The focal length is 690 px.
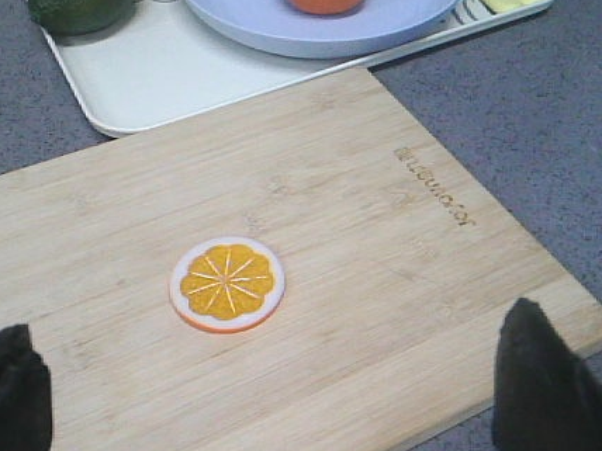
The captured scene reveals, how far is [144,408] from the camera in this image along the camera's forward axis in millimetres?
301

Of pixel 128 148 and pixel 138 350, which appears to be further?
pixel 128 148

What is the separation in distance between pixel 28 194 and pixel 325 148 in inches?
6.80

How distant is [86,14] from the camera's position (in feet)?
1.598

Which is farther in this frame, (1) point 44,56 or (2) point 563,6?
(2) point 563,6

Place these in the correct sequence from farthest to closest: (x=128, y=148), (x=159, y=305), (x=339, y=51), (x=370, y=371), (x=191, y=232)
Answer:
(x=339, y=51) > (x=128, y=148) > (x=191, y=232) > (x=159, y=305) > (x=370, y=371)

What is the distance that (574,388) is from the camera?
0.086 meters

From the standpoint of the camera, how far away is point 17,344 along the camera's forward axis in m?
0.093

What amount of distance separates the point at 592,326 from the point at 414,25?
24.4 centimetres

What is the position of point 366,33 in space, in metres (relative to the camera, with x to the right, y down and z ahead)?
(0.049, -0.144, 0.519)

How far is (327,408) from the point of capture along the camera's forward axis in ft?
0.995

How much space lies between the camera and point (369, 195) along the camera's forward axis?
38.9 centimetres

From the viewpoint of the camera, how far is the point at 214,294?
1.109 ft

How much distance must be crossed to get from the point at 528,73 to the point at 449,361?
0.255m

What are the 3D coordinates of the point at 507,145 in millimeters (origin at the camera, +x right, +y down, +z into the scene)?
(129, -50, 436)

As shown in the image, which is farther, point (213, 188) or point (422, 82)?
point (422, 82)

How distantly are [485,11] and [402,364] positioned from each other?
1.084ft

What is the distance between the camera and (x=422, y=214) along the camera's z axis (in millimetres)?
378

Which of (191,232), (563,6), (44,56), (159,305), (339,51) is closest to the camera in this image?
(159,305)

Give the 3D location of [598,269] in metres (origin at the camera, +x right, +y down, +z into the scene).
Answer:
(0.157, 0.023, 0.369)

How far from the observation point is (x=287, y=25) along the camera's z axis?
52.8 centimetres

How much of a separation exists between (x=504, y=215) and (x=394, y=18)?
22.3 centimetres

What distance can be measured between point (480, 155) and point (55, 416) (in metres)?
0.284
